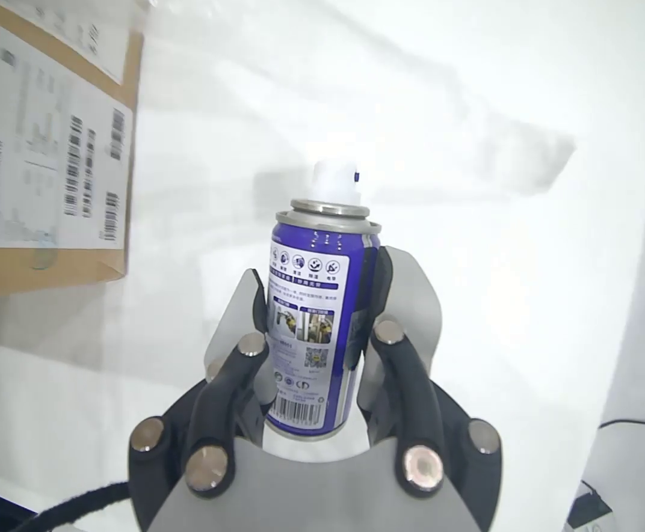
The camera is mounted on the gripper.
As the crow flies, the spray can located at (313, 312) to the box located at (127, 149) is 19.3 centimetres.
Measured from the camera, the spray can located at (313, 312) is 10.0 centimetres away.
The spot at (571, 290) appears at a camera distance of 19.1 centimetres.
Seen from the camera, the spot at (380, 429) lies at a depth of 7.9 centimetres.
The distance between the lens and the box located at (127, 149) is 20.1 centimetres.
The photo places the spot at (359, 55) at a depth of 19.0 centimetres.
